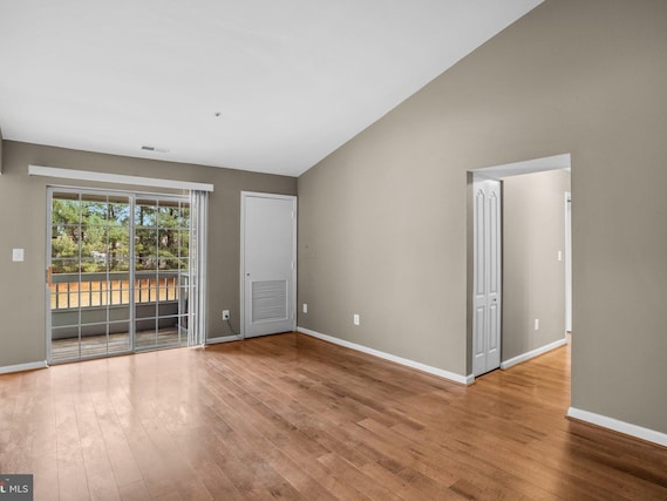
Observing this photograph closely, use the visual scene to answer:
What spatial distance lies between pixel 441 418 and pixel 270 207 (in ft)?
12.5

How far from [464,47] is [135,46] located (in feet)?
9.14

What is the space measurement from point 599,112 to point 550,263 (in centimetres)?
251

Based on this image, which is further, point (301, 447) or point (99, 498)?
point (301, 447)

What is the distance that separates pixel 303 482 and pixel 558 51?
358 cm

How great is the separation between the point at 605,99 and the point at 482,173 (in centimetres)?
112

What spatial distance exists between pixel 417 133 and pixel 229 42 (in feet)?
6.91

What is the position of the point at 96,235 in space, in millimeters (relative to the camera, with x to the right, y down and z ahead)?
(-2767, -177, 4549)

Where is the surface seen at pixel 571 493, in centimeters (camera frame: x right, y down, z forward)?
(127, 130, 213)

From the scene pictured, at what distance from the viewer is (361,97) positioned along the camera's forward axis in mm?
4127

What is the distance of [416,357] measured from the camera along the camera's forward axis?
4.23m

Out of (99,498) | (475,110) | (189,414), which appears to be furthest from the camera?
(475,110)

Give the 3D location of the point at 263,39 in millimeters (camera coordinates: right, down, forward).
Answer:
(-543, -1628, 3027)

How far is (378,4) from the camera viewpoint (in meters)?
2.87

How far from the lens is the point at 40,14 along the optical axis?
247 cm

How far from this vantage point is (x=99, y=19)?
2.57 meters

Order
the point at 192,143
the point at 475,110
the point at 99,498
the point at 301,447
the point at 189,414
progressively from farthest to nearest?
the point at 192,143, the point at 475,110, the point at 189,414, the point at 301,447, the point at 99,498

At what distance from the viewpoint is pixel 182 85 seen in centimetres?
344

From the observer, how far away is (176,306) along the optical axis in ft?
17.0

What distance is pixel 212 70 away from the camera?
10.8 ft

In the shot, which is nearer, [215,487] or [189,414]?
[215,487]

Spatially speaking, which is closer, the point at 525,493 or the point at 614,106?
the point at 525,493

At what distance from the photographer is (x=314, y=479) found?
2223 millimetres
